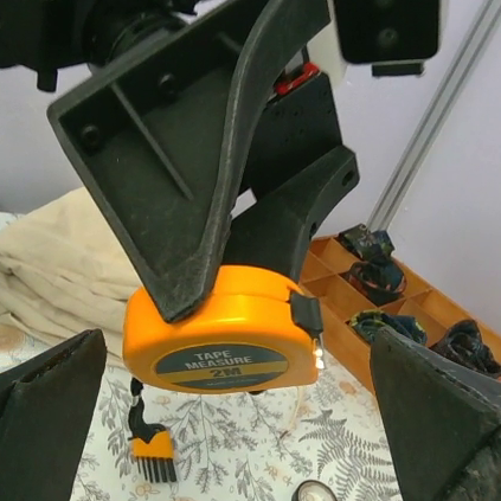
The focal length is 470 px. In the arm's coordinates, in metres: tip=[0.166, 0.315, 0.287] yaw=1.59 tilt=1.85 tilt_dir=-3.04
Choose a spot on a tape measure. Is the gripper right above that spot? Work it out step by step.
Tape measure: pixel (252, 336)
Where the gripper would land: (235, 340)
Offset right in the picture ~ 0.000 m
Offset up in the picture ~ -0.019 m
Picture right, in the arm's axes = (cos(yaw), sin(yaw)) = (cos(1.59), sin(1.59)) = (-0.019, 1.000)
Picture up, in the arm's axes = (-sin(yaw), cos(yaw)) = (-1.000, -0.019)
Move = offset right * picture right + offset up * picture up = 0.000 * (-0.019, 1.000) + (-0.019) * (-1.000, -0.019) = (0.019, 0.000) m
Goal = tip + move = (0.166, 0.315) + (0.019, 0.000) = (0.185, 0.315) m
Distance to move = sqrt(0.019**2 + 0.000**2) = 0.019 m
Lined up (within 0.02 m)? 0.019 < 0.02, so yes
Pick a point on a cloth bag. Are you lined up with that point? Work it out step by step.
Cloth bag: pixel (58, 276)
Where the gripper would land: (235, 340)
Offset right in the picture ~ -0.142 m
Offset up in the picture ~ 0.329 m
Picture right, in the arm's axes = (cos(yaw), sin(yaw)) = (cos(1.59), sin(1.59)) = (-0.019, 1.000)
Picture up, in the arm's axes = (-sin(yaw), cos(yaw)) = (-1.000, -0.019)
Move = offset right * picture right + offset up * picture up = -0.142 * (-0.019, 1.000) + 0.329 * (-1.000, -0.019) = (-0.326, -0.148) m
Goal = tip + move = (0.166, 0.315) + (-0.326, -0.148) = (-0.160, 0.167) m
Distance to move = sqrt((-0.326)**2 + (-0.148)**2) = 0.358 m
Lined up (within 0.02 m)? 0.358 >= 0.02, so no
